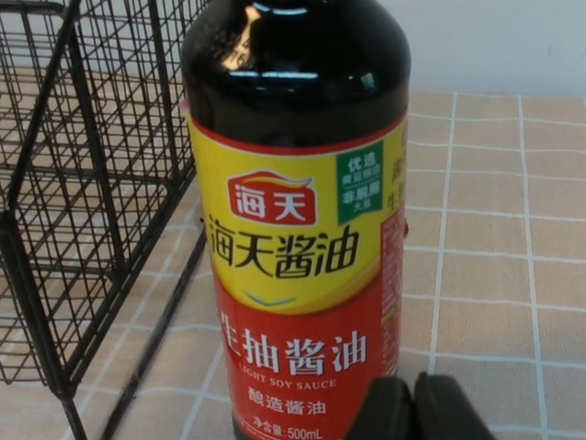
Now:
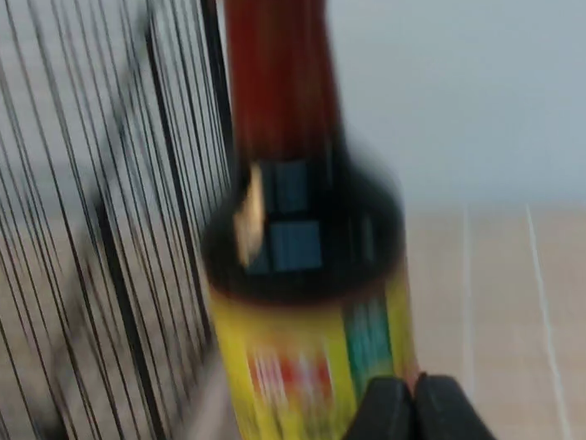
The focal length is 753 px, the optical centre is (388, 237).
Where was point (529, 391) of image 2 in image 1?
[502, 263]
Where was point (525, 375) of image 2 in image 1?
[499, 248]
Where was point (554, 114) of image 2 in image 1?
out of view
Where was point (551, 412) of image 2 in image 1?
[521, 286]
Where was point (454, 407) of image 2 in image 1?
on the gripper
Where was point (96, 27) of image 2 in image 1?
out of view
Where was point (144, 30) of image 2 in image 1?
out of view
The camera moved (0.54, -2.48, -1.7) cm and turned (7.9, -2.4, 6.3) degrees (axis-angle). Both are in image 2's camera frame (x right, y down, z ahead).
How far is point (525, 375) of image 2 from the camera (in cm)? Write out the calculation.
Same point in image 1: (499, 248)
Lens distortion: small
Without the rotation = (499, 248) rotated by (-7.9, 2.4, -6.3) degrees = (539, 339)
Disparity in y = 339 − 375 = -36 px
Pixels from centre = 339 − 237 = 102 px
Depth = (focal length × move down − pixels from centre × move ahead) ÷ disparity = (753 × (-2.48) − 102 × (-1.7)) ÷ (-36) = (-1867.44 − (-173.4)) ÷ (-36) = -1694.04 ÷ (-36) = 47.1 cm
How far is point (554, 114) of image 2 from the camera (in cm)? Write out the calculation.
Same point in image 1: out of view, so can't triangulate
Depth by eye ≈ 58.5 cm
